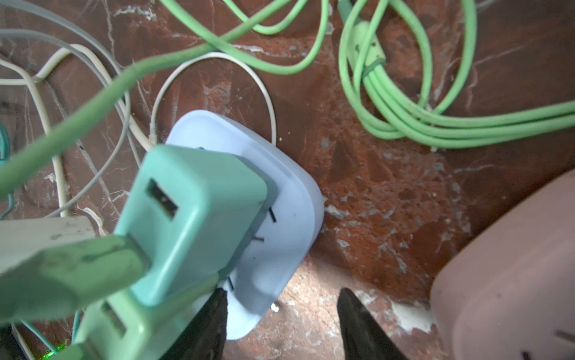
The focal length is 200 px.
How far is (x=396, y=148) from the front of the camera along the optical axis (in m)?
0.10

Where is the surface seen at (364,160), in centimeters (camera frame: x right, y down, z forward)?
(4.5, -1.0, 10.9)

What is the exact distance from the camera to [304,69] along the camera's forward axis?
0.389ft

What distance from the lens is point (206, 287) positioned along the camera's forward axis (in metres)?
0.08

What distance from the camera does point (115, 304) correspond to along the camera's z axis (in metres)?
0.06

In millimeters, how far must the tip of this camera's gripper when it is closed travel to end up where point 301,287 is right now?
35

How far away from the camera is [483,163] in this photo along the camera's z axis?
0.297 feet

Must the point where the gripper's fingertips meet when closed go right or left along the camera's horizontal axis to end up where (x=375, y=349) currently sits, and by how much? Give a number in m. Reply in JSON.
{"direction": "right", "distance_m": 0.029}

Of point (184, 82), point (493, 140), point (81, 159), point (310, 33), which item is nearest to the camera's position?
point (493, 140)

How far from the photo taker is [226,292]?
91mm

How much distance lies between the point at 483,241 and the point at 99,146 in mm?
288

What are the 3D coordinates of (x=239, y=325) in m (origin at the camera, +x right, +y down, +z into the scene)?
(-0.021, 0.068, 0.103)

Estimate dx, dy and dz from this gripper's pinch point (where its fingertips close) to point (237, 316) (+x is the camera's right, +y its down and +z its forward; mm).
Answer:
(-20, 13, 8)

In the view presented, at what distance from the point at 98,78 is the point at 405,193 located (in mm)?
270

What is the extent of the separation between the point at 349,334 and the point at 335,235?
0.05m

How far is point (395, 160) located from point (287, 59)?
0.08 metres

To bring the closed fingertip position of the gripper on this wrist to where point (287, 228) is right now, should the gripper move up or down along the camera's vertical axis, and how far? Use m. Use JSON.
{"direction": "up", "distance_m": 0.031}

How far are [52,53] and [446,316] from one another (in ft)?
1.28

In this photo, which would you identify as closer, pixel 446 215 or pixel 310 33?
pixel 446 215

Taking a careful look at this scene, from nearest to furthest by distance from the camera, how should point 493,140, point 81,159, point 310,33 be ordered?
point 493,140 < point 310,33 < point 81,159

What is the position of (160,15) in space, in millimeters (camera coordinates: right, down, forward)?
(-94, -122, 160)

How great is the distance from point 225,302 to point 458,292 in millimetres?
94

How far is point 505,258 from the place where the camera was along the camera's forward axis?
7.0 cm

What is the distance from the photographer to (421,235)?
0.10 metres

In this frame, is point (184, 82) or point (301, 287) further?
point (184, 82)

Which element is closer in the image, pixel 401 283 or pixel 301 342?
pixel 401 283

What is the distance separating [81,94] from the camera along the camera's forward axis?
205 millimetres
